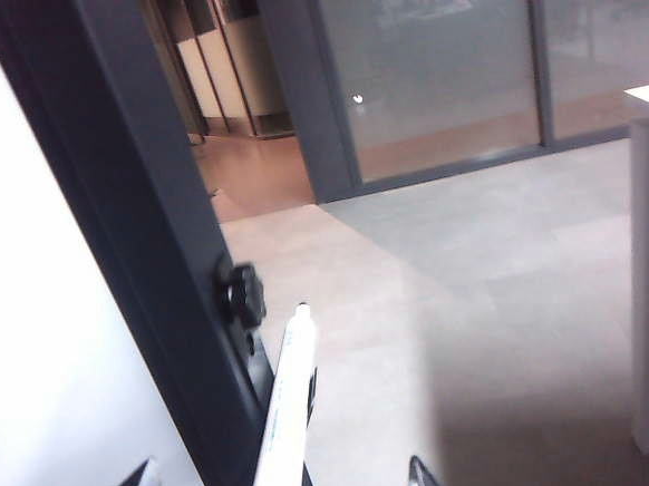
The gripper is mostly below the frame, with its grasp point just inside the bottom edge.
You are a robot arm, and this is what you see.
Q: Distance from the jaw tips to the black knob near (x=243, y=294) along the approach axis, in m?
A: ~0.082 m
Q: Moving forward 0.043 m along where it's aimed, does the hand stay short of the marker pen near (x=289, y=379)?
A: yes
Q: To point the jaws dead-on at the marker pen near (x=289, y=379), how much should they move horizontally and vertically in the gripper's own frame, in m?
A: 0.011 m to the left; 0.064 m down
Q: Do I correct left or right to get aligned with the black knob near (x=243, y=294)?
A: left
